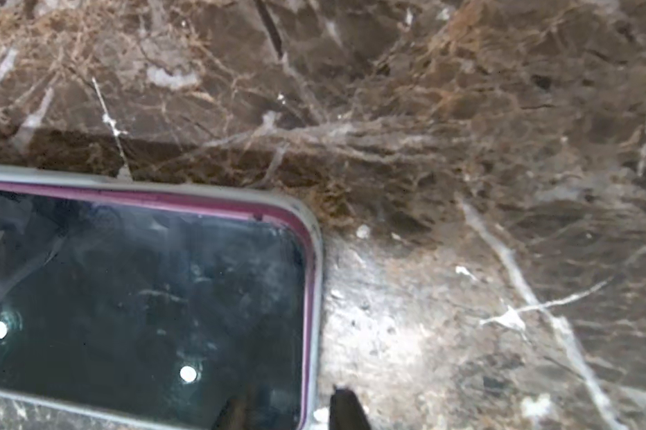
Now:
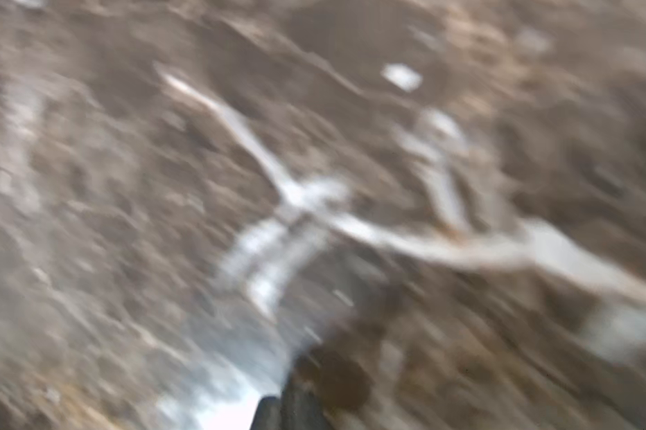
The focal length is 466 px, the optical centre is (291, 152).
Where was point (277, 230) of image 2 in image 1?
out of view
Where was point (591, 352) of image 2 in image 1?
out of view
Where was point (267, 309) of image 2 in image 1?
out of view
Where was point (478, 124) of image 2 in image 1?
out of view
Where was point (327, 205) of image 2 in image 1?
out of view
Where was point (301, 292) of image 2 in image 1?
out of view
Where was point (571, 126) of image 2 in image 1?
out of view
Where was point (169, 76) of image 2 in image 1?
out of view
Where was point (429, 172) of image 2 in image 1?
out of view
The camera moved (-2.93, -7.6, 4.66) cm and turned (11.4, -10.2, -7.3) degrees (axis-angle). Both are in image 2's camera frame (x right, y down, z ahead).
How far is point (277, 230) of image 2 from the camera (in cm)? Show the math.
Same point in image 1: out of view, so can't triangulate
Depth ~ 9.2 cm
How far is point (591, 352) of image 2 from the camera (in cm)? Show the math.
Same point in image 1: out of view, so can't triangulate
Depth ~ 7.3 cm
